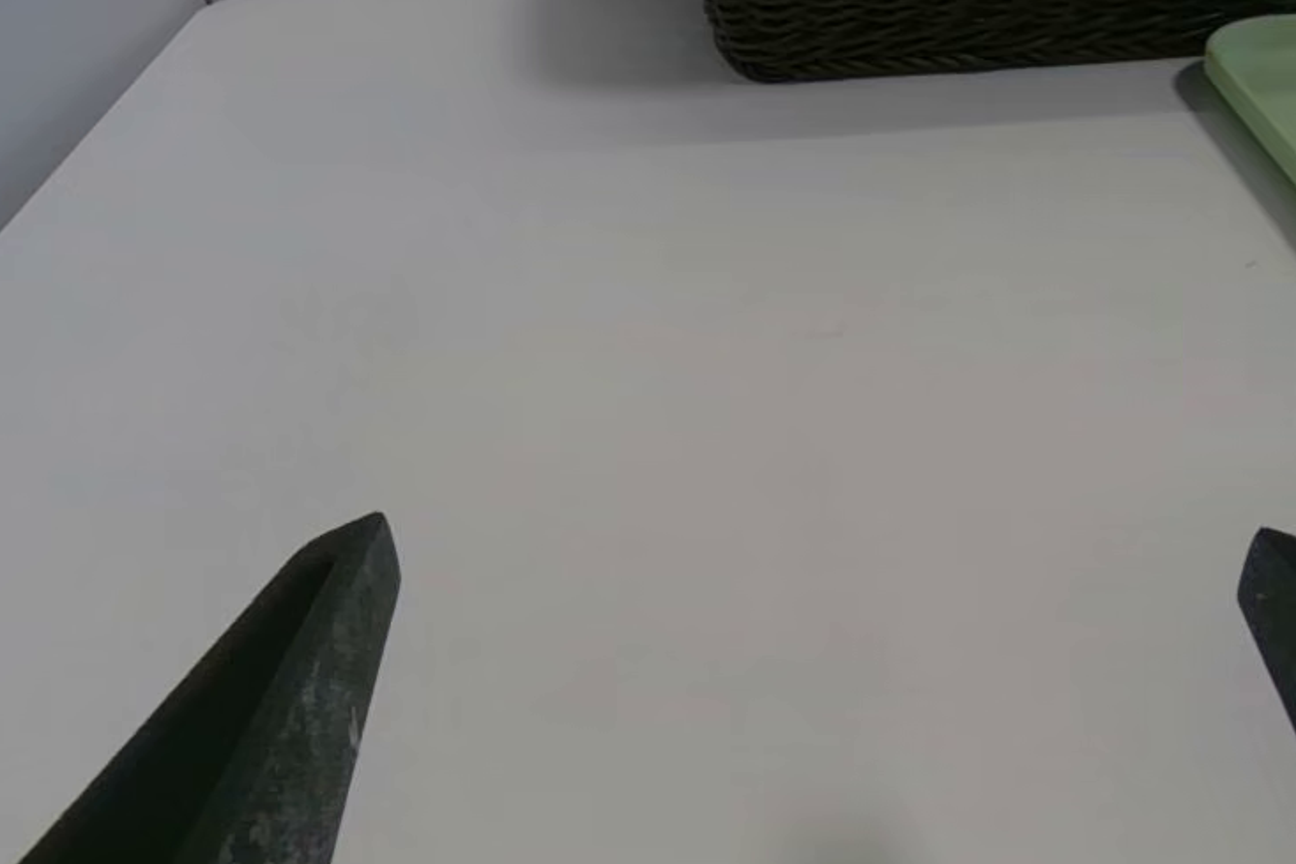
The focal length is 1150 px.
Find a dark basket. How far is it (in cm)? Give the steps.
Position in the image: (828, 11)
Opposite edges: (709, 12), (1291, 12)
Apparent span = 1291 - 709 = 582 px
Actual span ≈ 21.6 cm
Distance from the camera = focal length × actual span / apparent span = 1150 × 21.6 / 582 = 42.7 cm
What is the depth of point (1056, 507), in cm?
25.5
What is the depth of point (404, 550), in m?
0.260
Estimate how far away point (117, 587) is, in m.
0.257
